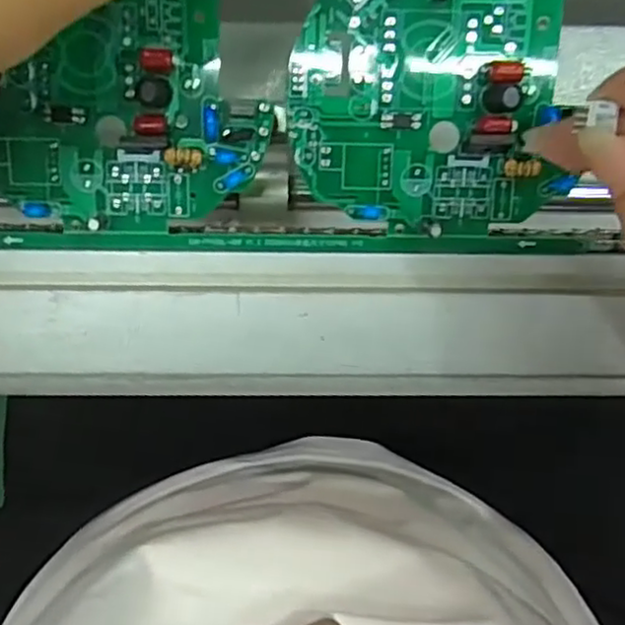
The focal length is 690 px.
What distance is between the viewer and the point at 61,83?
209 mm

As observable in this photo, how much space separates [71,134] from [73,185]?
0.016 metres

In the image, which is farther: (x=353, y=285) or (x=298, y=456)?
(x=298, y=456)

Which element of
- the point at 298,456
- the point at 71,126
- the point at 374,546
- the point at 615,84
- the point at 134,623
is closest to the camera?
the point at 615,84

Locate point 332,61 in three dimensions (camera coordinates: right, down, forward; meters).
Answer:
(0.006, -0.078, 0.213)

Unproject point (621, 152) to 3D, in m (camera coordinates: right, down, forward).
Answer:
(0.072, -0.037, 0.163)

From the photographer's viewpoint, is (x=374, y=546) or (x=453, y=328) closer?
(x=453, y=328)

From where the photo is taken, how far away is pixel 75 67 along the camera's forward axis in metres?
0.208

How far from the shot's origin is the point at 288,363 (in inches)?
8.91

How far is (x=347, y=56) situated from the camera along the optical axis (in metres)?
0.213

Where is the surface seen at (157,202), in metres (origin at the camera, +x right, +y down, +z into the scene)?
(-0.050, -0.036, 0.221)

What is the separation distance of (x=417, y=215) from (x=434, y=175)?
1.4 centimetres

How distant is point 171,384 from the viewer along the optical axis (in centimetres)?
22.5

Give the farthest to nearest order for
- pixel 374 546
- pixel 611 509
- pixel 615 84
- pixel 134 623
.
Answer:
pixel 611 509
pixel 374 546
pixel 134 623
pixel 615 84

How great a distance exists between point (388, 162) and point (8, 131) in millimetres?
120

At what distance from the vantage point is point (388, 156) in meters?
0.222

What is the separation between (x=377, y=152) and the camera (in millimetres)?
221

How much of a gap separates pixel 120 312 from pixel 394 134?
0.104 m

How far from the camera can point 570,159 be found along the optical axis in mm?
174

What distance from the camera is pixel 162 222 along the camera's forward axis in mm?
223

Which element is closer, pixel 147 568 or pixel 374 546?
pixel 147 568

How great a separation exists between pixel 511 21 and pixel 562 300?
0.090m

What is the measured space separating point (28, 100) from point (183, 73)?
0.049 meters
